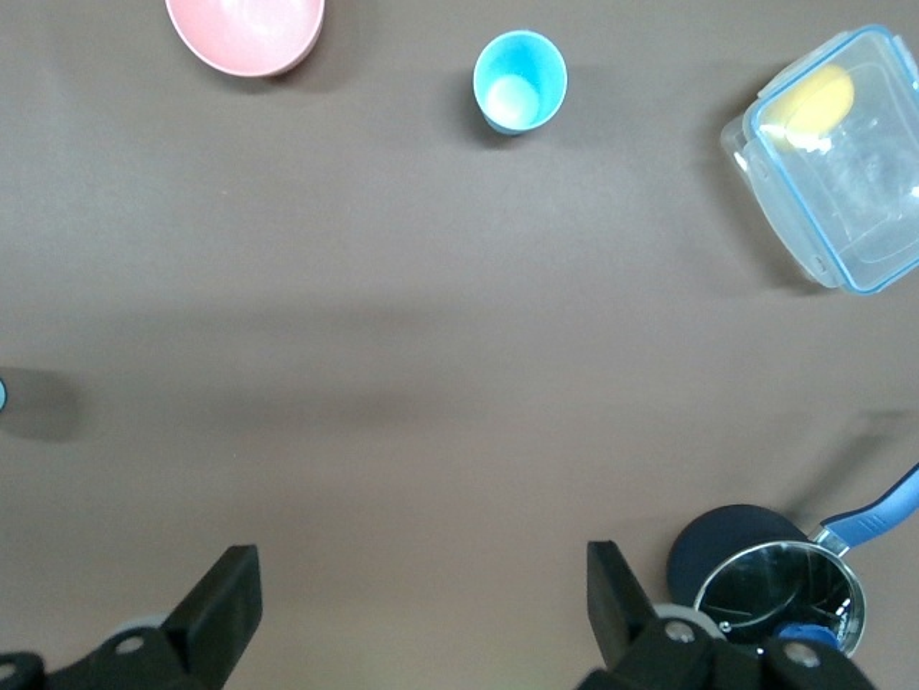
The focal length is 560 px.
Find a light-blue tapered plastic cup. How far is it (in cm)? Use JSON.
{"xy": [521, 75], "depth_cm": 52.4}
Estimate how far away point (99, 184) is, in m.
0.552
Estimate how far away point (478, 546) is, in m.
0.624
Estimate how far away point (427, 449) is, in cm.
60.3
